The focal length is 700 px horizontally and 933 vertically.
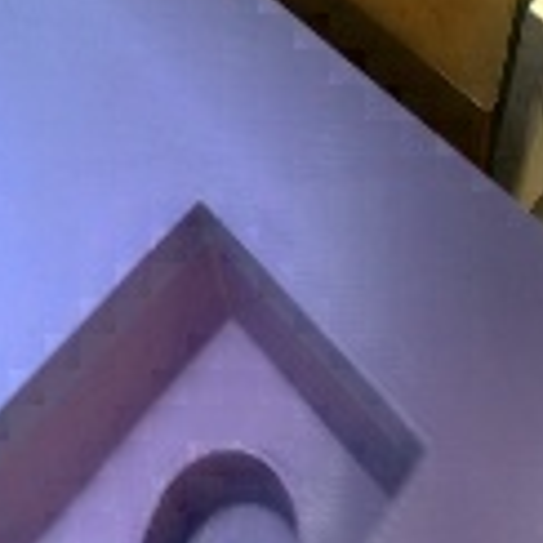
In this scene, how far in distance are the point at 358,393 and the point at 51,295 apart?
1.34 inches

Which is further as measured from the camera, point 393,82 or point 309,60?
point 393,82

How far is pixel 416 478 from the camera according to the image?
64 millimetres

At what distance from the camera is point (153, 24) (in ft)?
0.311

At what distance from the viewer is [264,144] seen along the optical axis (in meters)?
0.083

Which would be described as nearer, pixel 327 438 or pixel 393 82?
pixel 327 438

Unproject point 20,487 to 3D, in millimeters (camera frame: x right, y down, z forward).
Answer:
(-27, 18, 82)

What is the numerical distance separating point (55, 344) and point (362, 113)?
0.129 feet

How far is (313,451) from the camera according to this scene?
8.8 cm

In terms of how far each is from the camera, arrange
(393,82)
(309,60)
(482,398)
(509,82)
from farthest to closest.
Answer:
(393,82), (509,82), (309,60), (482,398)

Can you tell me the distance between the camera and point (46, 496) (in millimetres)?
86

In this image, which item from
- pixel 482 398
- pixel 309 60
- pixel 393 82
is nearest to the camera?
pixel 482 398

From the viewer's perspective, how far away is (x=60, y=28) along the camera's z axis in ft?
0.319

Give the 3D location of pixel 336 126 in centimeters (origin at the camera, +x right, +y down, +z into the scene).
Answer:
(0.8, -1.3, 8.2)

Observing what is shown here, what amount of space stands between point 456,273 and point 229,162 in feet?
0.093

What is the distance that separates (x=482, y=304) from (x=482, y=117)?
0.058 meters

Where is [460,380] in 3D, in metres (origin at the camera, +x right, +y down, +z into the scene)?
(0.018, 0.008, 0.067)

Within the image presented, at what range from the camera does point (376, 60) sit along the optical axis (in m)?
0.138

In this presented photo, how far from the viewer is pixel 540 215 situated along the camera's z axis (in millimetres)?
136

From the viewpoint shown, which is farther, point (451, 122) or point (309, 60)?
point (451, 122)

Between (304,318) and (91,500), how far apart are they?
0.034m

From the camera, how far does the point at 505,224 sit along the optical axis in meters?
0.073

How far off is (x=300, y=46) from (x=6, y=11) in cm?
4.3
